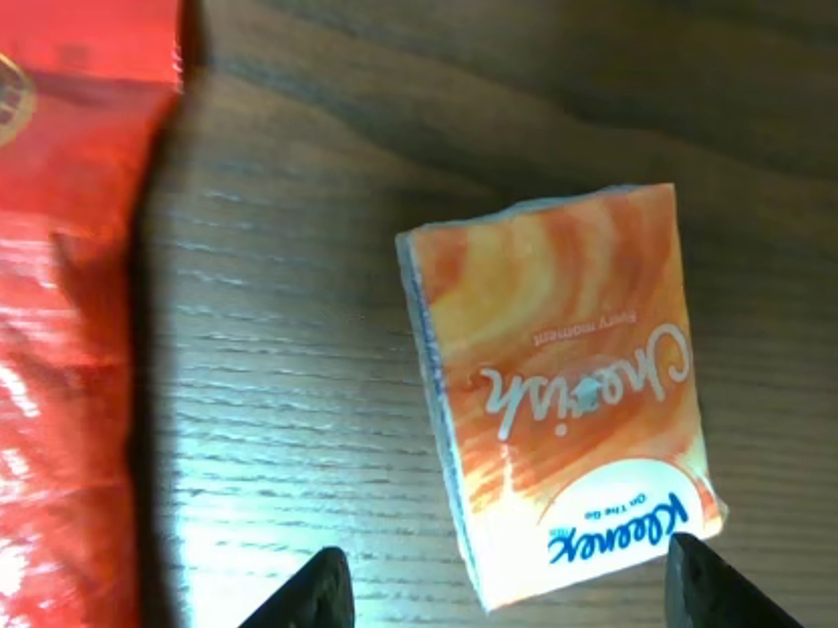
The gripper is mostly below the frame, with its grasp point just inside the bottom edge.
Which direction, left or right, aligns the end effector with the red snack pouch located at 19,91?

Confirmed: left.

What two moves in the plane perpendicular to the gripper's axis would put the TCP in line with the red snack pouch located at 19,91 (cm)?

Go 7.7 centimeters to the left and 6.7 centimeters up.

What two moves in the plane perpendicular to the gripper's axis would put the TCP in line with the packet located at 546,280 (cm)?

The sideways and vertical offset from the gripper's axis to the packet located at 546,280 is 0.9 centimeters to the right and 3.5 centimeters up.

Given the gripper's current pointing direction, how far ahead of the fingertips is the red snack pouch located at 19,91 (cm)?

4.1 centimeters ahead.

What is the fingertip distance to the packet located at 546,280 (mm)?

54 millimeters away.

